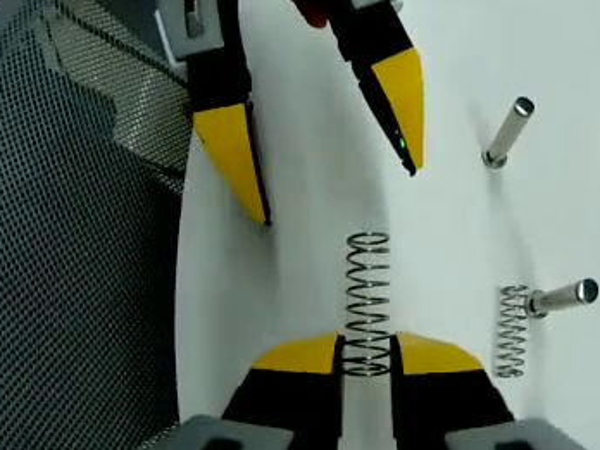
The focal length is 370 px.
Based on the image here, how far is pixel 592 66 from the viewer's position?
0.677ft

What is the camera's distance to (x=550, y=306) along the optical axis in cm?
14.7

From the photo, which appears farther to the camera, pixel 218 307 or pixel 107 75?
pixel 107 75

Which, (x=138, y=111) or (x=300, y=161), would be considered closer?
(x=300, y=161)

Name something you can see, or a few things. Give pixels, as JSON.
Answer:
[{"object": "mesh chair", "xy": [69, 257]}]

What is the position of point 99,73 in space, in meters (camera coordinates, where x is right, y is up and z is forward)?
(-0.152, 0.100, 0.220)

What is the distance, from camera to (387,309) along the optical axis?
0.189 metres

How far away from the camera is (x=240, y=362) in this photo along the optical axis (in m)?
0.194

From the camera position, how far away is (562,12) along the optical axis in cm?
22.7

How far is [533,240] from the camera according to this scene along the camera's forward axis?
7.17 inches

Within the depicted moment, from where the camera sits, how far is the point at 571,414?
0.480 ft

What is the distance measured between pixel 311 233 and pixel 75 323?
0.160m

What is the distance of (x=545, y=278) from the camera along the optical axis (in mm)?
174

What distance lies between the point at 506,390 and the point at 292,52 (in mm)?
270

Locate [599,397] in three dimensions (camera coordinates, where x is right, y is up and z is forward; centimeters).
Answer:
(16.6, -11.4, 14.4)

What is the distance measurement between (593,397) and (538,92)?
216mm

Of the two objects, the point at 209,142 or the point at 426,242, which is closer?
the point at 209,142

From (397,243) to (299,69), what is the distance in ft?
0.476
